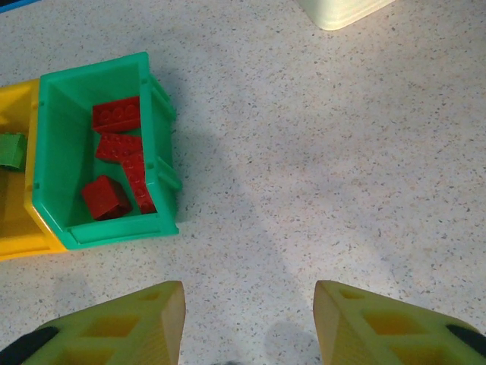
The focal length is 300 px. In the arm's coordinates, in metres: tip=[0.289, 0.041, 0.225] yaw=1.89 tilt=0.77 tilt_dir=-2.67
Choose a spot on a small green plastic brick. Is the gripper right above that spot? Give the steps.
Small green plastic brick: at (12, 142)
Going straight down, the gripper lands at: (281, 283)
Gap right in the image ≈ -0.308 m
Gap up in the image ≈ 0.162 m
Image right, in the arm's axes = (cos(yaw), sin(yaw)) = (cos(1.89), sin(1.89)) = (-0.314, 0.949)
Image up, in the arm's axes = (-sin(yaw), cos(yaw)) = (-0.949, -0.314)
Move = gap right × image right + gap up × image up = -0.308 × (-0.314, 0.949) + 0.162 × (-0.949, -0.314) = (-0.057, -0.343) m
Target = tip + move = (0.289, 0.041) + (-0.057, -0.343) = (0.232, -0.302) m
Distance to move = √((-0.057)² + (-0.343)²) = 0.348 m
Lined up (within 0.02 m)? 0.348 ≥ 0.02, so no
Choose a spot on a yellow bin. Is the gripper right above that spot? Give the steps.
Yellow bin: at (26, 236)
Going straight down, the gripper lands at: (281, 283)
Gap right in the image ≈ -0.259 m
Gap up in the image ≈ 0.049 m
Image right, in the arm's axes = (cos(yaw), sin(yaw)) = (cos(1.89), sin(1.89)) = (-0.314, 0.949)
Image up, in the arm's axes = (-sin(yaw), cos(yaw)) = (-0.949, -0.314)
Move = gap right × image right + gap up × image up = -0.259 × (-0.314, 0.949) + 0.049 × (-0.949, -0.314) = (0.035, -0.261) m
Target = tip + move = (0.289, 0.041) + (0.035, -0.261) = (0.324, -0.220) m
Distance to move = √(0.035² + (-0.261)²) = 0.263 m
Lined up (within 0.02 m)? 0.263 ≥ 0.02, so no
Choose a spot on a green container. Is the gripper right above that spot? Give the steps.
Green container: at (68, 165)
Going straight down, the gripper lands at: (281, 283)
Gap right in the image ≈ -0.217 m
Gap up in the image ≈ 0.122 m
Image right, in the arm's axes = (cos(yaw), sin(yaw)) = (cos(1.89), sin(1.89)) = (-0.314, 0.949)
Image up, in the arm's axes = (-sin(yaw), cos(yaw)) = (-0.949, -0.314)
Move = gap right × image right + gap up × image up = -0.217 × (-0.314, 0.949) + 0.122 × (-0.949, -0.314) = (-0.048, -0.244) m
Target = tip + move = (0.289, 0.041) + (-0.048, -0.244) = (0.241, -0.203) m
Distance to move = √((-0.048)² + (-0.244)²) = 0.249 m
Lined up (within 0.02 m)? 0.249 ≥ 0.02, so no
